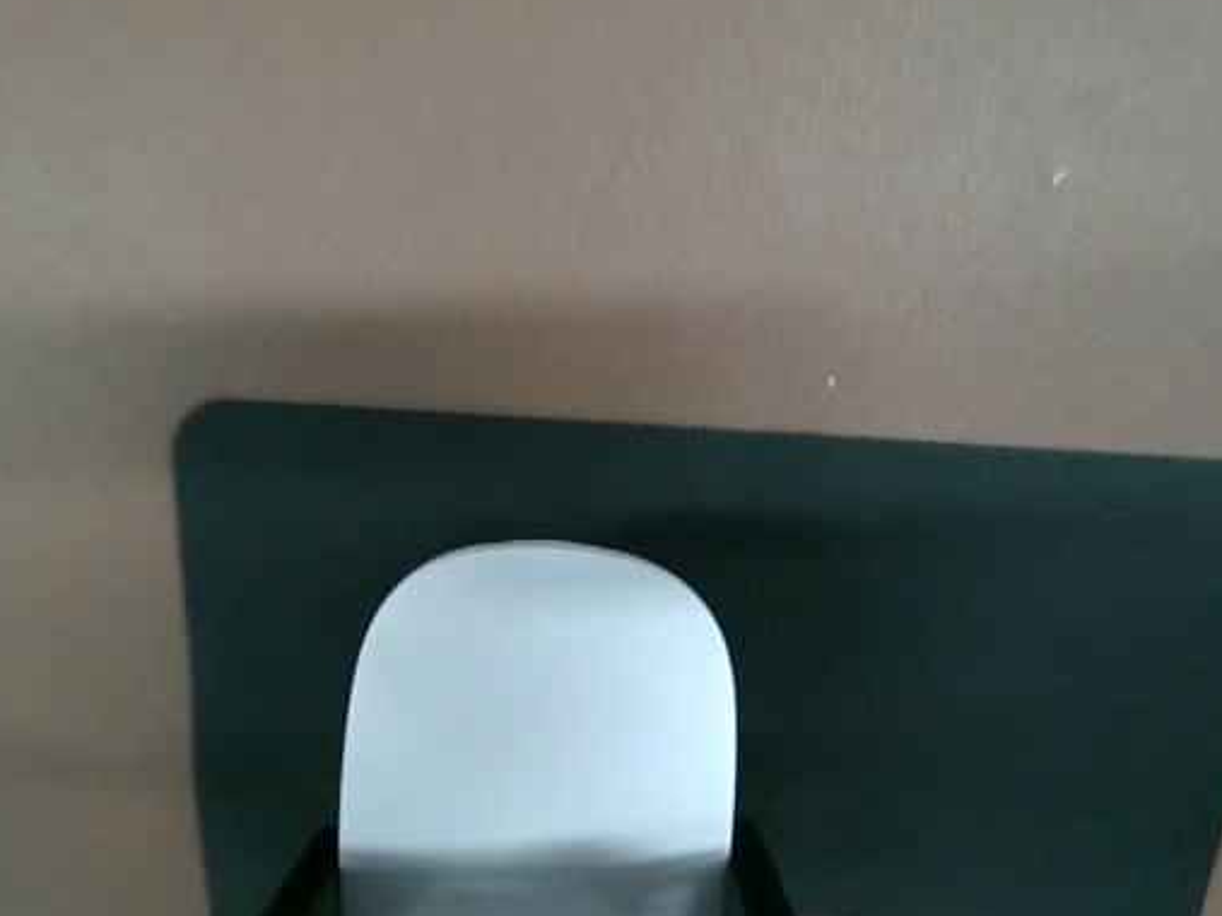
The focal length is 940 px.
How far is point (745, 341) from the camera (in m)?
0.164
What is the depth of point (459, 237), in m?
0.163
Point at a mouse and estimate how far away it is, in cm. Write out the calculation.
Location: (538, 772)
Edges: (338, 809), (733, 809)
Apparent size = 733 - 338 = 395 px
Physical size ≈ 6.0 cm
Distance from the camera = focal length · physical size / apparent size = 940 · 6.0 / 395 = 14.3 cm
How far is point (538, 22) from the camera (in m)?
0.153
